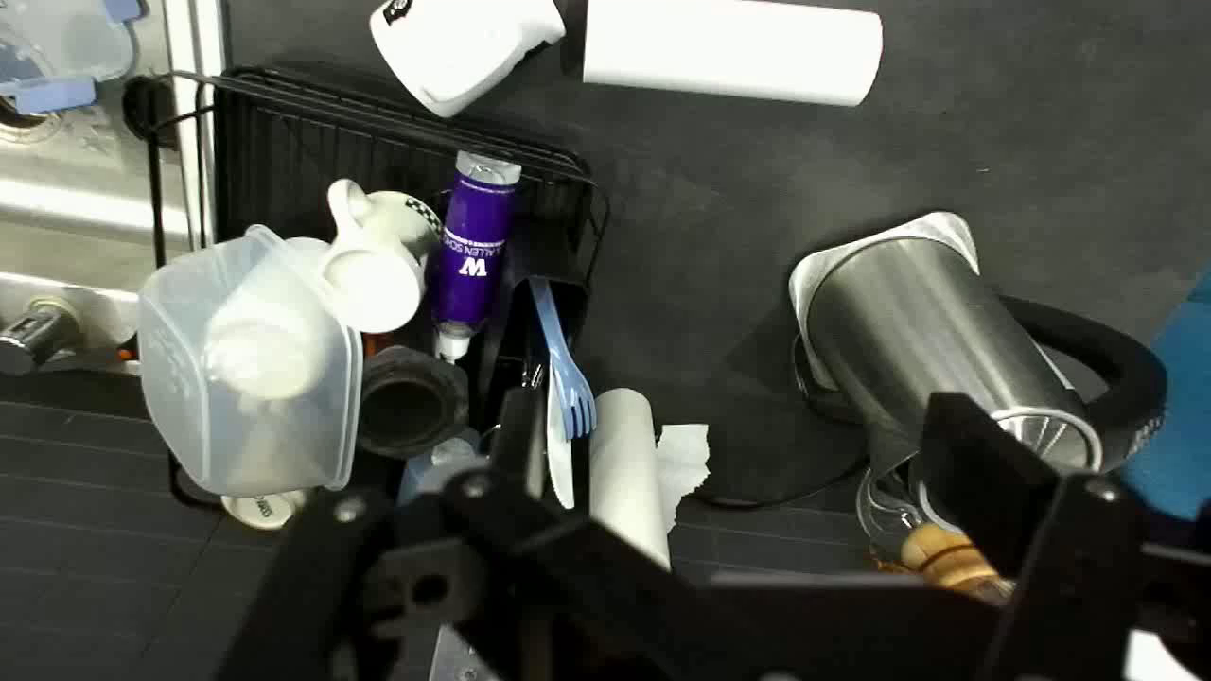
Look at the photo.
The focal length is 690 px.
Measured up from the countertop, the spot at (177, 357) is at 19.2 cm.
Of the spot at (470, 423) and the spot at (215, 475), the spot at (215, 475) is higher.
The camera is 58.4 cm above the countertop.
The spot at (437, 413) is 16.3 cm above the countertop.
